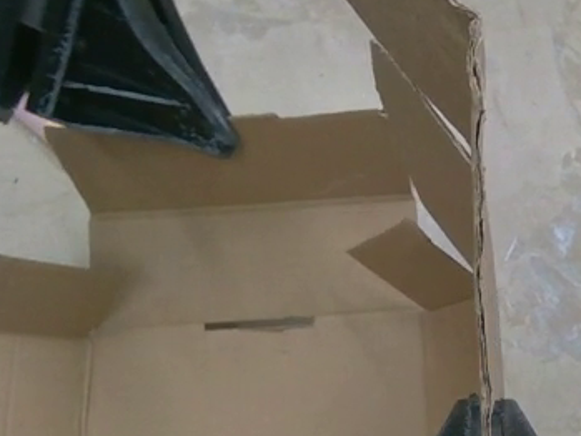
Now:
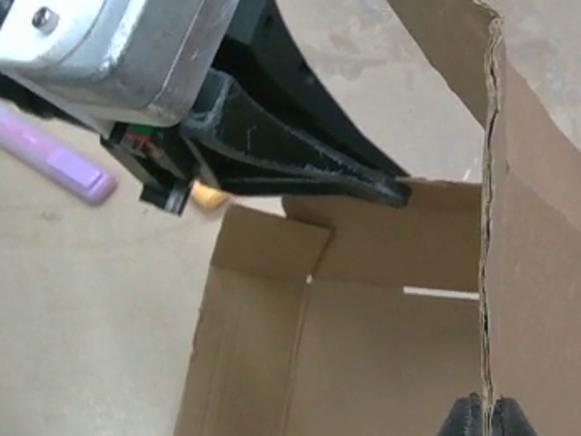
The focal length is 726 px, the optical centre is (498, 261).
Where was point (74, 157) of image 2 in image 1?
out of view
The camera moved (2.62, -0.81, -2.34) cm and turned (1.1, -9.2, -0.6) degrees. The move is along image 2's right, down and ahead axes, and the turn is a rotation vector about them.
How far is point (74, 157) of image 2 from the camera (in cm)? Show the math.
In image 1: out of view, so can't triangulate
Estimated depth ≈ 50.6 cm
